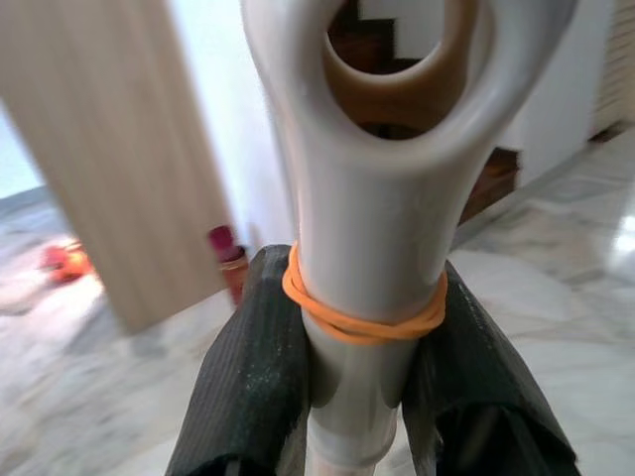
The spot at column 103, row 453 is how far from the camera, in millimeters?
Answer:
958 mm or so.
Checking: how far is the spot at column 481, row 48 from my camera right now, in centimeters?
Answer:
It's 6 cm away.
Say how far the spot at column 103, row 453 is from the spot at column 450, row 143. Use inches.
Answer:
It's about 46 in.
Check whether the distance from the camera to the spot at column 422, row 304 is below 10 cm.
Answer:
Yes.
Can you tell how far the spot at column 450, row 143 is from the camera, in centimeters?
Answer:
Roughly 7 cm from the viewpoint.
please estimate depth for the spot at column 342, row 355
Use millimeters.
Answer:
About 64 mm from the camera.
